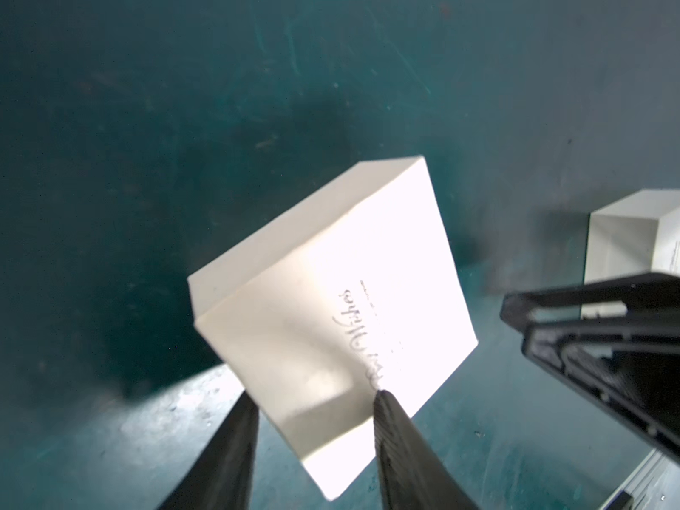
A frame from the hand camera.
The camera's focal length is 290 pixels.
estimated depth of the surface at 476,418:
0.202 meters
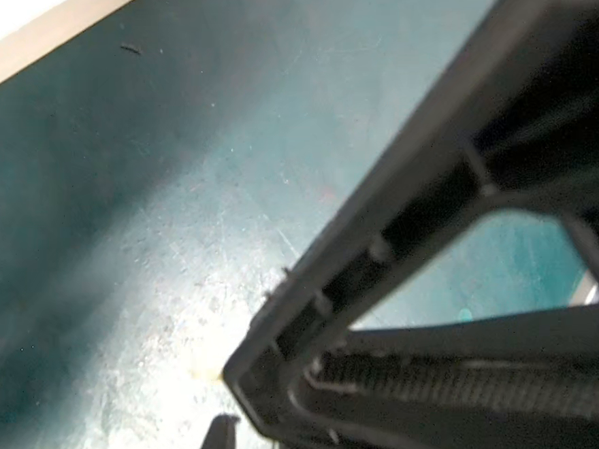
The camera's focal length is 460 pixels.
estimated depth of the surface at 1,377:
0.121 meters
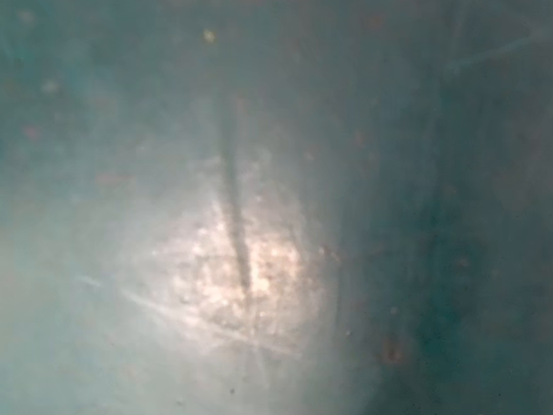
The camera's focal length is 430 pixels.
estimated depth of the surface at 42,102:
0.081 meters
